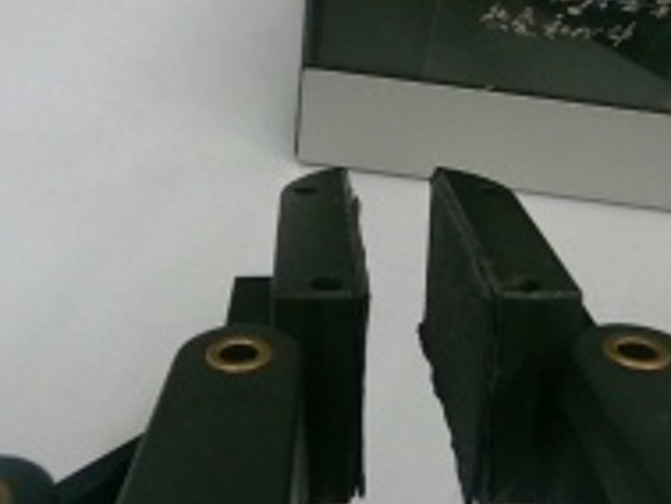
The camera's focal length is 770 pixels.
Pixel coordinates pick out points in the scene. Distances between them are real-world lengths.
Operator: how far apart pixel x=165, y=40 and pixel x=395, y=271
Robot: 10.1 cm
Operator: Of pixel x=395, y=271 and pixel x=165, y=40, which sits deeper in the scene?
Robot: Pixel x=165, y=40
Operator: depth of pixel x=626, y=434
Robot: 6.4 cm
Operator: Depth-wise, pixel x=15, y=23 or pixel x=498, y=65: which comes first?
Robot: Pixel x=498, y=65
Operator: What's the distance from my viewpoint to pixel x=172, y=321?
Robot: 18.0 cm
